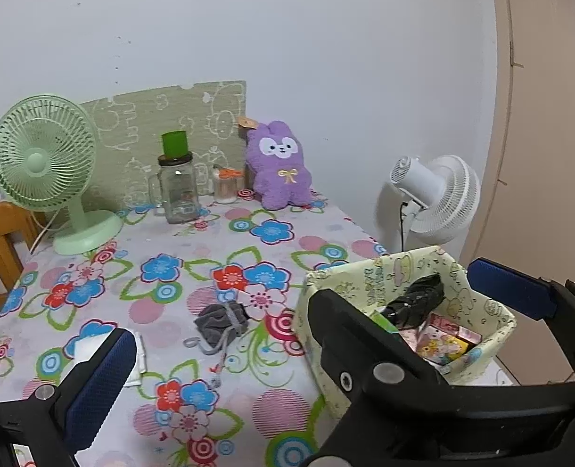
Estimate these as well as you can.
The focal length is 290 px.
* **farther one between the surface at (432,172) and the surface at (218,242):** the surface at (432,172)
* **the surface at (432,172) ↔ the surface at (22,288) distance:** 104 cm
* **the surface at (169,184) z distance from camera:** 53 cm
